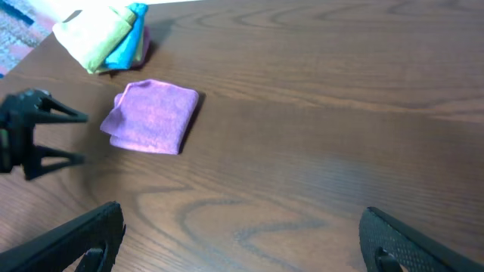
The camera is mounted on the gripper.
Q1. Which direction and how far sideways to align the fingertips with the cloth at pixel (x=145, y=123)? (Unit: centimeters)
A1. 16.7 cm to the left

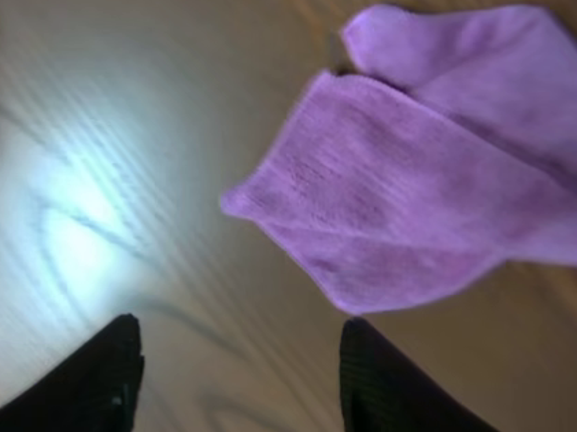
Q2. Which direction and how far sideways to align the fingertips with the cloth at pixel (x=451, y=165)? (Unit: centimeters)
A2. 13.4 cm to the right

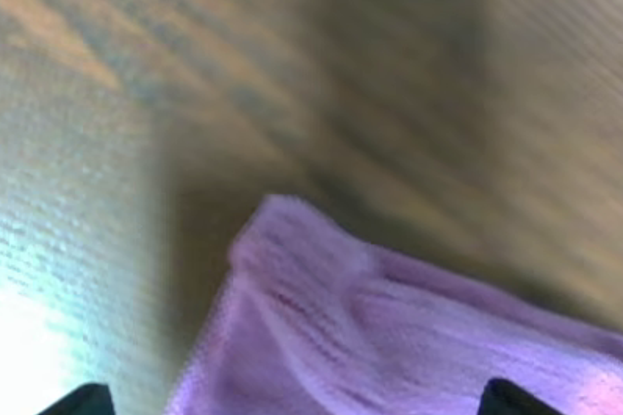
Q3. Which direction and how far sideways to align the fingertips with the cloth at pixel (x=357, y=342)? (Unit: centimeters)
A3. 2.6 cm to the right

